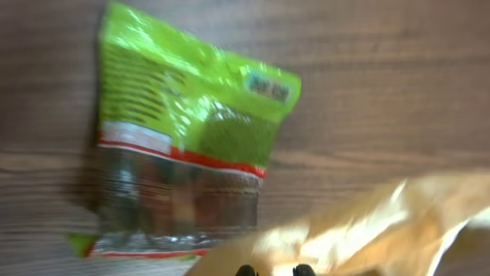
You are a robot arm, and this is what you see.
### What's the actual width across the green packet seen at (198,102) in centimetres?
12.6

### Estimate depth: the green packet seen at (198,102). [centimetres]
23.1

